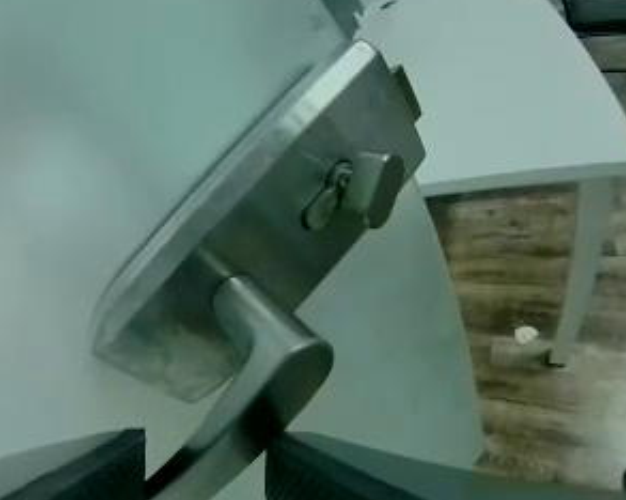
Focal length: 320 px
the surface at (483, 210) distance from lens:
51.8 inches
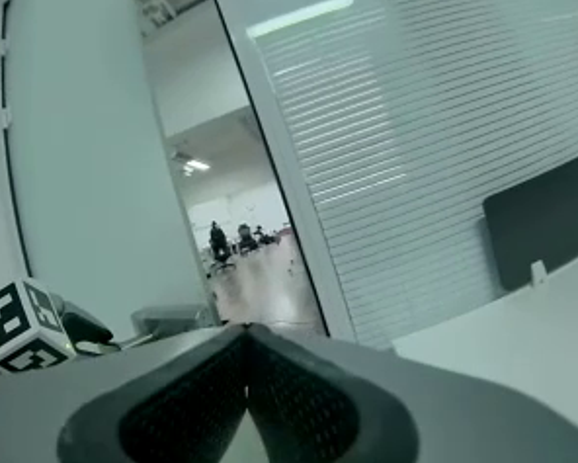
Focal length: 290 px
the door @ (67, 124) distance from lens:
28.4 inches
